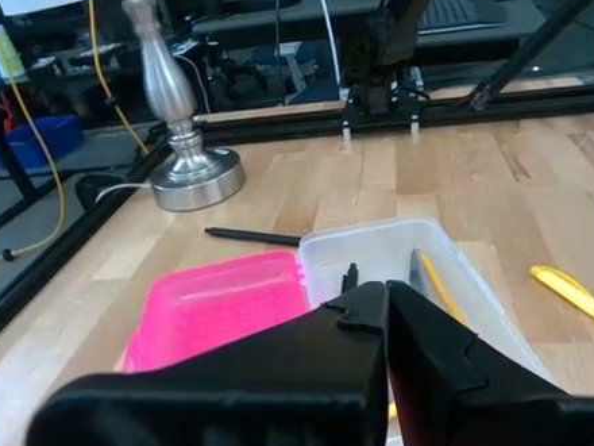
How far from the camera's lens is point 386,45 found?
0.604 meters

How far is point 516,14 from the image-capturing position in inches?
38.58

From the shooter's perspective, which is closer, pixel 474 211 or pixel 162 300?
pixel 162 300

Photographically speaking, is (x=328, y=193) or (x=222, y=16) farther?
(x=222, y=16)

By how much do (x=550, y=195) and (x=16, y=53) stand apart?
2566 mm

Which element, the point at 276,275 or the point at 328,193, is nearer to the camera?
the point at 276,275

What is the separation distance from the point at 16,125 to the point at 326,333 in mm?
4332

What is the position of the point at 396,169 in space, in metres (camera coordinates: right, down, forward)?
(0.136, -0.073, 0.590)

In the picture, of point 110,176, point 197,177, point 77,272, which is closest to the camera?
point 77,272

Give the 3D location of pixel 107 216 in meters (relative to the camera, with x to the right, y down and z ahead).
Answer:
(-0.258, -0.008, 0.618)

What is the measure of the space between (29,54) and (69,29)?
37.9cm

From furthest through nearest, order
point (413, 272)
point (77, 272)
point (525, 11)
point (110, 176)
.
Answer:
1. point (525, 11)
2. point (110, 176)
3. point (77, 272)
4. point (413, 272)

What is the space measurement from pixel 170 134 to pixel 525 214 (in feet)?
1.484

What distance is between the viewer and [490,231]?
0.435 metres

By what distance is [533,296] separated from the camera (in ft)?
1.152

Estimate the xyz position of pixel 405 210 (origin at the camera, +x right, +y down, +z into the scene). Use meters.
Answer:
(0.127, -0.015, 0.500)

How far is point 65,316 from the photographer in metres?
0.449

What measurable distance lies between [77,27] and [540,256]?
116.07 inches

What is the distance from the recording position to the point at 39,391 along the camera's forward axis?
14.63 inches

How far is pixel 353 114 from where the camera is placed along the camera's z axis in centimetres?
72.1

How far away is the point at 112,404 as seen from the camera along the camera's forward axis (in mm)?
36

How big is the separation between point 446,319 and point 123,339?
0.382 meters

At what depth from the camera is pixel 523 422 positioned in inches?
1.60
